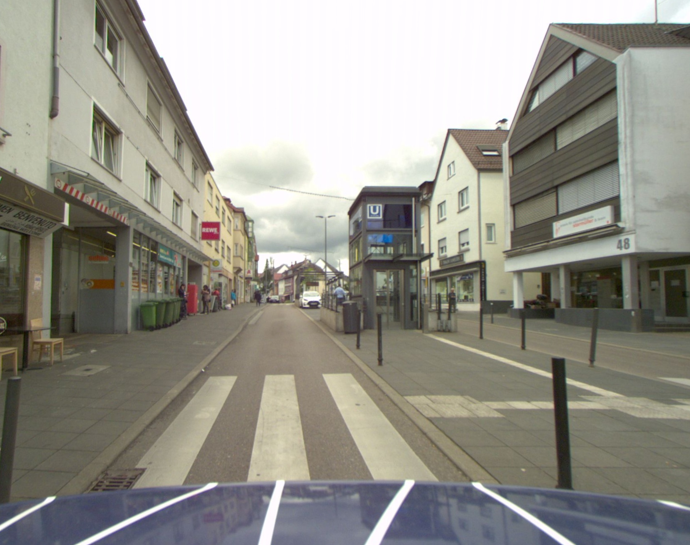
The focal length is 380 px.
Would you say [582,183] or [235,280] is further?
[235,280]

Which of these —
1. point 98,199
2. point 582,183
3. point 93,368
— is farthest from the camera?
point 582,183

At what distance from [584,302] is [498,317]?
4080 mm

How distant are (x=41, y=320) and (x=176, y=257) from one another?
9482 millimetres

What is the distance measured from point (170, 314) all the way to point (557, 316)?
17052mm

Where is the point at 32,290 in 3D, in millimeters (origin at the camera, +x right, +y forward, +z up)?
(-5981, 6384, -327)

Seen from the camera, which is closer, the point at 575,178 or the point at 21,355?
the point at 21,355

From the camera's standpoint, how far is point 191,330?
1338cm

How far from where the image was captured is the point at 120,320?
10777 millimetres

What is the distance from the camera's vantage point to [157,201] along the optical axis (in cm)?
1412

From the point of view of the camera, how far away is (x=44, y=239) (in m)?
6.52

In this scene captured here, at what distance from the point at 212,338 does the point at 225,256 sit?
69.9ft

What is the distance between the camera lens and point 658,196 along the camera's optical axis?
51.9ft

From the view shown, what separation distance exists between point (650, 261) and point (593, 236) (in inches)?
116

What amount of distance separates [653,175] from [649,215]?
1.46 m

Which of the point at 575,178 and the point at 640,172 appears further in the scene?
the point at 575,178

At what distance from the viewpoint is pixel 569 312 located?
1858 cm

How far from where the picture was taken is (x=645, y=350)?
1206cm

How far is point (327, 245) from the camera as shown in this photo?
34.7 meters

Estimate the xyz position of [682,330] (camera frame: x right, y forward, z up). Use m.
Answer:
(11.70, 15.81, -2.13)

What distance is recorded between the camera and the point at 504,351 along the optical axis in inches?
420

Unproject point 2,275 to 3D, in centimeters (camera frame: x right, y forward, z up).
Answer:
(-633, 609, -5)

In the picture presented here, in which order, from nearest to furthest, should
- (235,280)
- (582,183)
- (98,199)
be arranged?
1. (98,199)
2. (582,183)
3. (235,280)
